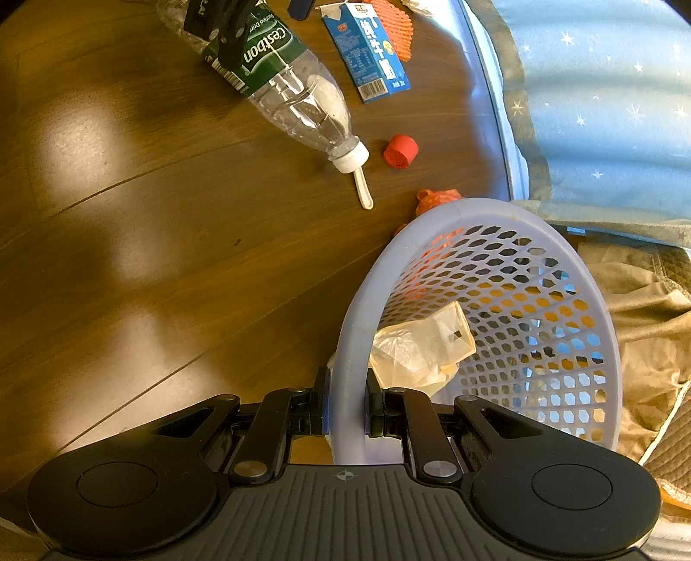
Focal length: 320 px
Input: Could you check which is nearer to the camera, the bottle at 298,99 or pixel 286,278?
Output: The bottle at 298,99
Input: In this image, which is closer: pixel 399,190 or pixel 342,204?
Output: Pixel 342,204
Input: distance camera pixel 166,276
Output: 198 millimetres
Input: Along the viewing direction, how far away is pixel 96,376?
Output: 164 millimetres
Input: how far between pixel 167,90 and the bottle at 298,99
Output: 99 millimetres
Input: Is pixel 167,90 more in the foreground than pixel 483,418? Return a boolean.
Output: False
